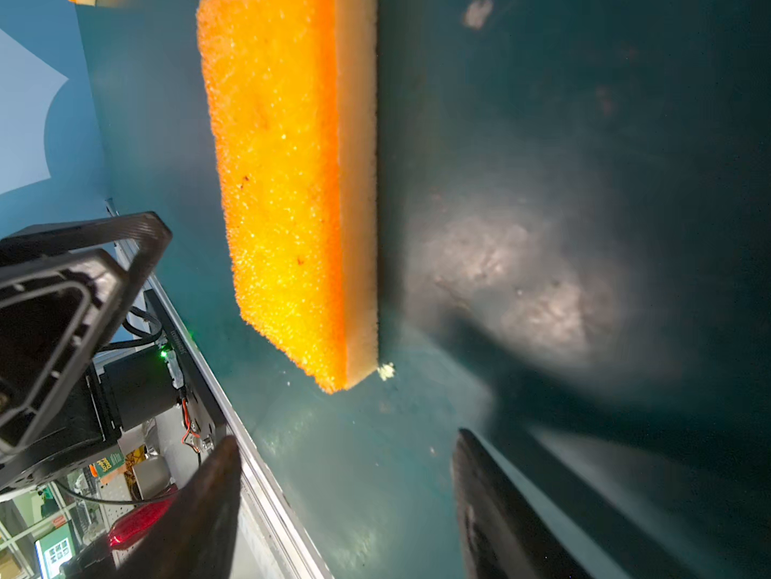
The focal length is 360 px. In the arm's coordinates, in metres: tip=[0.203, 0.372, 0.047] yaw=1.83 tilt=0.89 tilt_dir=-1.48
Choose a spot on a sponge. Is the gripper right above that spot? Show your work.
Sponge: pixel (287, 28)
Where the gripper would land: (419, 390)
Error right in the image ≈ -0.028 m
Error up in the image ≈ 0.095 m
Image right, in the arm's axes = (cos(yaw), sin(yaw)) = (cos(1.83), sin(1.83)) = (-0.256, 0.967)
Image up, in the arm's axes = (-sin(yaw), cos(yaw)) = (-0.967, -0.256)
Move = error right × image right + error up × image up = -0.028 × (-0.256, 0.967) + 0.095 × (-0.967, -0.256) = (-0.085, -0.051) m
Target = tip + move = (0.203, 0.372) + (-0.085, -0.051) = (0.118, 0.321) m
Distance to move = √((-0.085)² + (-0.051)²) = 0.099 m
Lined up (within 0.02 m)? 0.099 ≥ 0.02, so no
